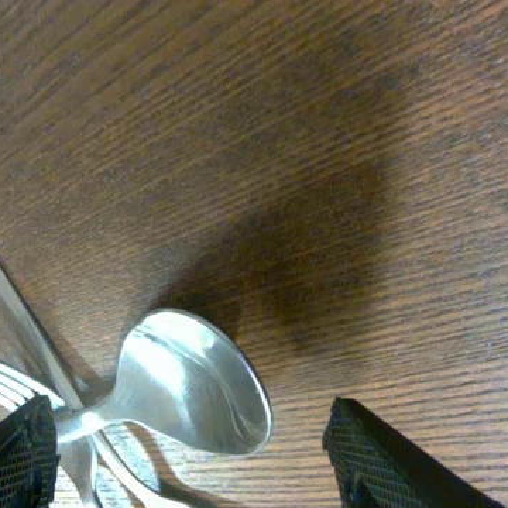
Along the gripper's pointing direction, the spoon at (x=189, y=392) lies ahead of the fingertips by 3 centimetres.
